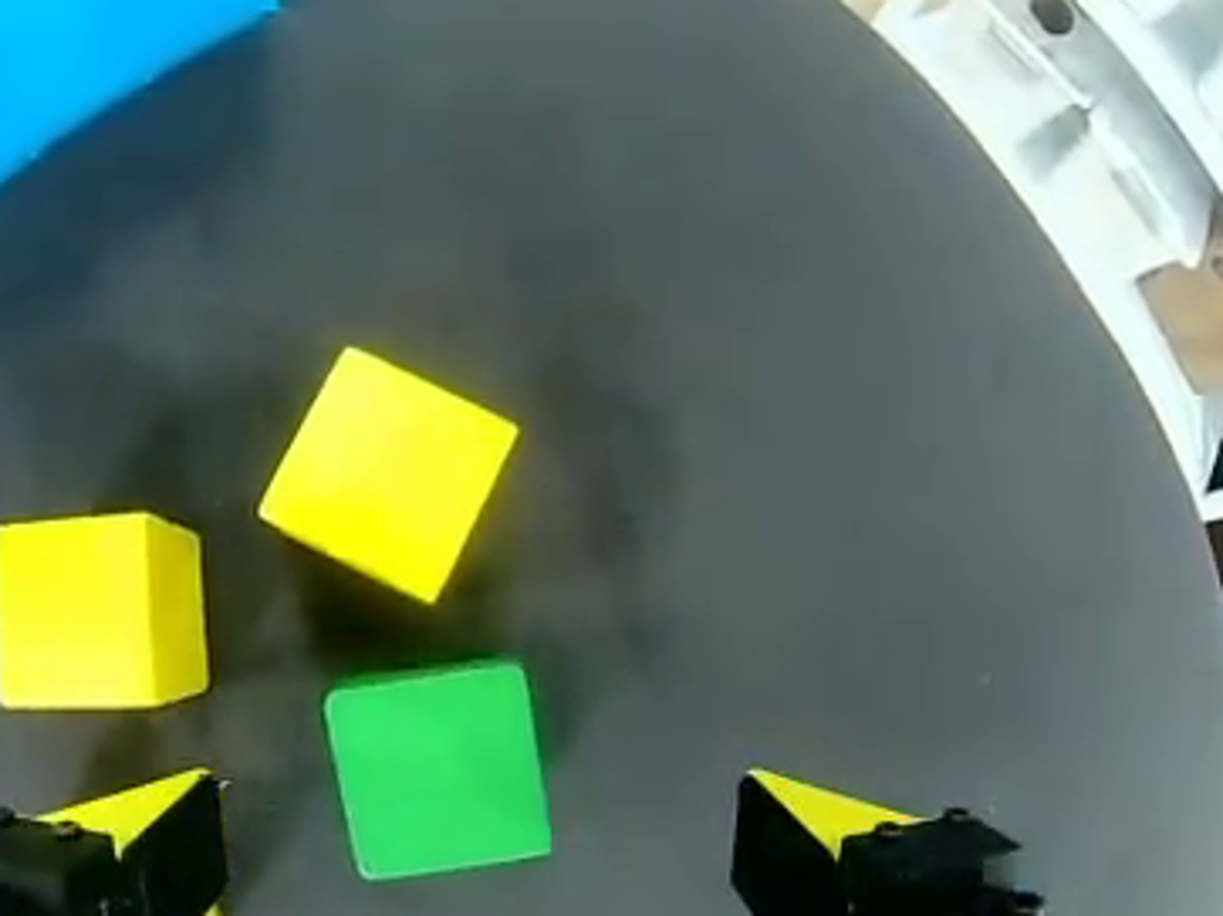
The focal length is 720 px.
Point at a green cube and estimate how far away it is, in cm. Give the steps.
Position in the image: (437, 772)
Edge pixels: (338, 786), (538, 755)
Size in pixels = √((538 − 338)² + (786 − 755)²) = 202 px
Real size ≈ 2.9 cm
Distance from the camera = focal length × real size / size in pixels = 720 × 2.9 / 202 = 10.3 cm
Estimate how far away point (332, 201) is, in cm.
13.5
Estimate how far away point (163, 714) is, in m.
0.12
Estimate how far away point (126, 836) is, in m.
0.07
